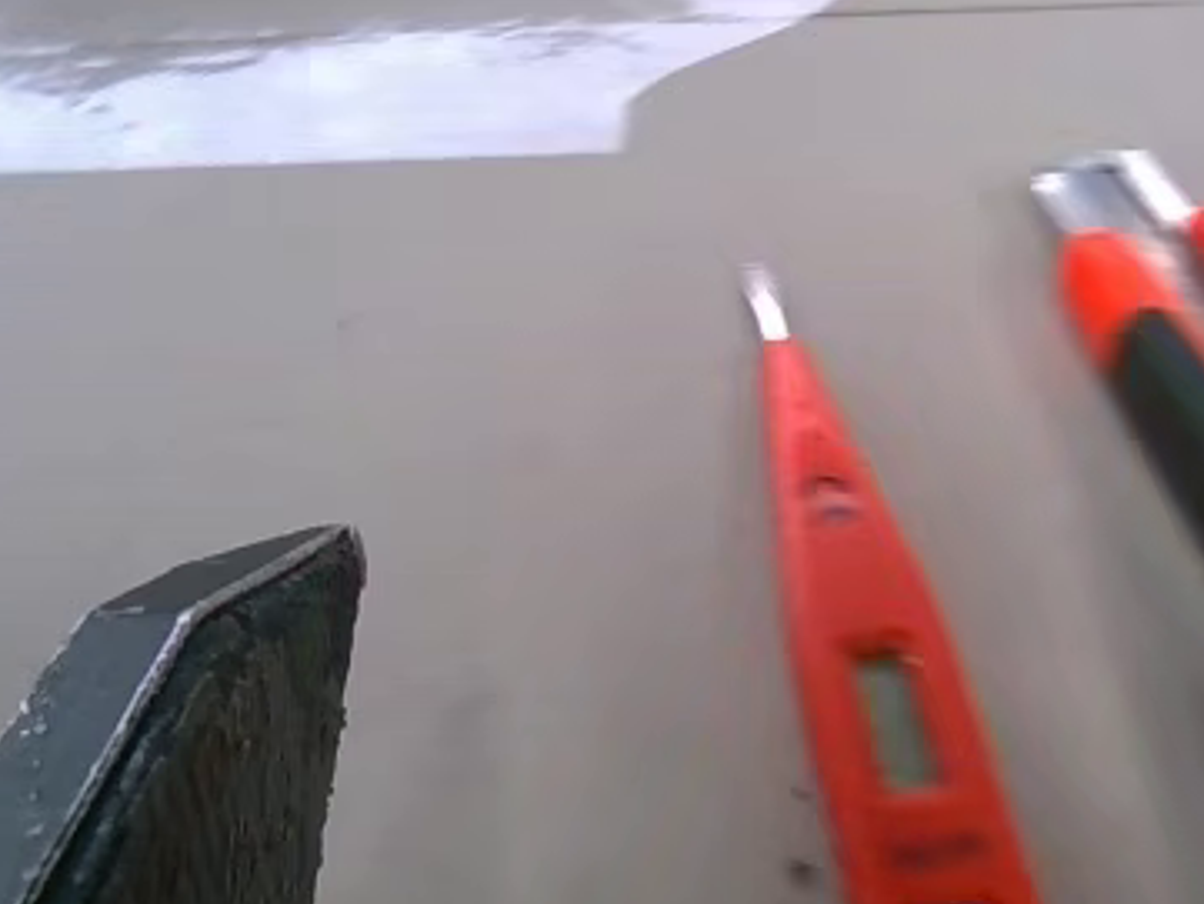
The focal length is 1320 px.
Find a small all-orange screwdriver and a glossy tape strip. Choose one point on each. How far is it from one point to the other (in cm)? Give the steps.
Small all-orange screwdriver: pixel (915, 758), depth ≈ 12.4 cm
Glossy tape strip: pixel (245, 78), depth ≈ 21.0 cm
Offset in the image plane ≈ 13.2 cm
Depth offset = 21.0 − 12.4 = 8.6 cm
Distance = √(offset in the image plane² + depth offset²) = √(13.2² + 8.6²) = 15.8 cm
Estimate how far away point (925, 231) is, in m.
0.18
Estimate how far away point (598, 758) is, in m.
0.13
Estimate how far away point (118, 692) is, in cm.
6.7
